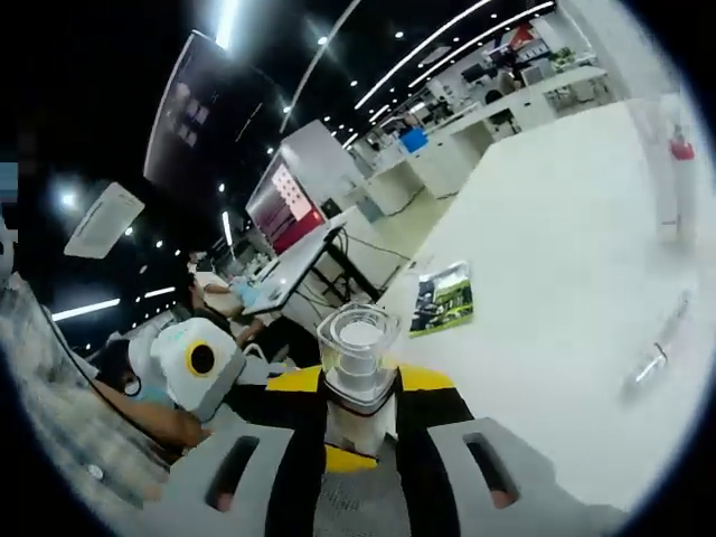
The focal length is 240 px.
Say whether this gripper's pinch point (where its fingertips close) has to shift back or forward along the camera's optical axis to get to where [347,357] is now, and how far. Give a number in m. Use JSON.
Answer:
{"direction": "back", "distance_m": 0.042}

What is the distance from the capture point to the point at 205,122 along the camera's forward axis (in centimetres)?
45.3

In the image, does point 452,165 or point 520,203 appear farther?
point 452,165

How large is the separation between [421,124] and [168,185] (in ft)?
18.907

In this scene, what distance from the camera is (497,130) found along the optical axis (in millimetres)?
2636

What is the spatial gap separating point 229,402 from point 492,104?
11.390 ft

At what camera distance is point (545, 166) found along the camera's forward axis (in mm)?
441

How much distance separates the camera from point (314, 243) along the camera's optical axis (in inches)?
22.28

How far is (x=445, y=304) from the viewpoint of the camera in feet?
1.212

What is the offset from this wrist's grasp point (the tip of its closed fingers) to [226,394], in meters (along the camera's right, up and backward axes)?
(-0.117, -0.048, -0.018)

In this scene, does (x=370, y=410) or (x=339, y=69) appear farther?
(x=339, y=69)

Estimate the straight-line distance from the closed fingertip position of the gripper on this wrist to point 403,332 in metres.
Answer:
0.282

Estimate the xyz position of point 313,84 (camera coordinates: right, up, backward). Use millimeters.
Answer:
(-820, 3205, -3270)

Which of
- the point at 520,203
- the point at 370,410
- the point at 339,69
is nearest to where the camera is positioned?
the point at 370,410

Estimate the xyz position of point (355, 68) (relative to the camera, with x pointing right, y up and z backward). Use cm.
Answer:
(-8.9, 377.3, -341.8)

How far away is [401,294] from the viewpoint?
496 mm

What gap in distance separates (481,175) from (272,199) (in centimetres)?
68.9

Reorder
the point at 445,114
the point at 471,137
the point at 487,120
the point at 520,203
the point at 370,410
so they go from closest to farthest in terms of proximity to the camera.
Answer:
the point at 370,410 → the point at 520,203 → the point at 471,137 → the point at 487,120 → the point at 445,114

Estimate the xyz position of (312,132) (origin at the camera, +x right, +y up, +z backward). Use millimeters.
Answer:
(-978, 2733, -4311)

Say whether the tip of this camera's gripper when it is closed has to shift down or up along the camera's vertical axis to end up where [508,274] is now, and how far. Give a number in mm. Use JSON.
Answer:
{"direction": "up", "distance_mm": 39}

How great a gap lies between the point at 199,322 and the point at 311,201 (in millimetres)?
453

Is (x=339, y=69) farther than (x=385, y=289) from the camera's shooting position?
Yes

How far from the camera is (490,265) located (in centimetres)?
36.3

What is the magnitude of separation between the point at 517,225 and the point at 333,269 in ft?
6.000

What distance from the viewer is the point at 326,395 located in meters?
0.092

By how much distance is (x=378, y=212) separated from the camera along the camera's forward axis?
14.085 feet

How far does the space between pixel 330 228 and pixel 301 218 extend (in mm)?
106
